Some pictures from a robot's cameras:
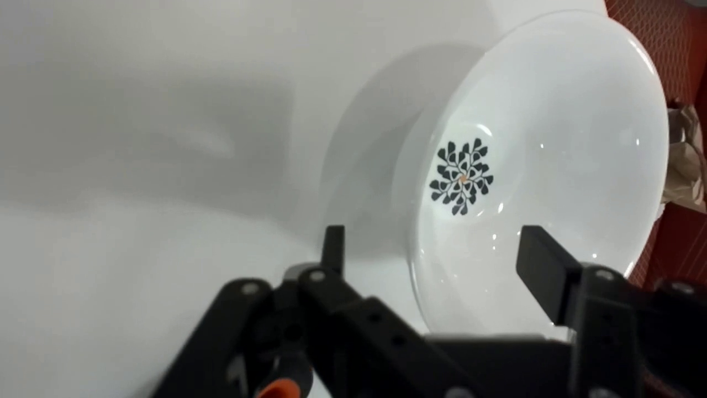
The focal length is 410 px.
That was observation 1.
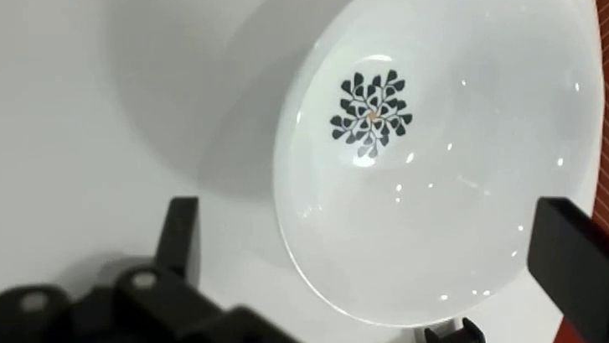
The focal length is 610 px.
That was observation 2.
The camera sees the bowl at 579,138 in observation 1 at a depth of 21.2 centimetres.
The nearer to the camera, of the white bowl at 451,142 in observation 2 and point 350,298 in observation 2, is point 350,298 in observation 2.
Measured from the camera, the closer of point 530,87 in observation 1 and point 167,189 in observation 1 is point 167,189 in observation 1.
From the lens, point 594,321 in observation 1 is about 9.2 centimetres away.
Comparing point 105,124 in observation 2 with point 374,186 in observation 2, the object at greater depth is point 374,186 in observation 2.
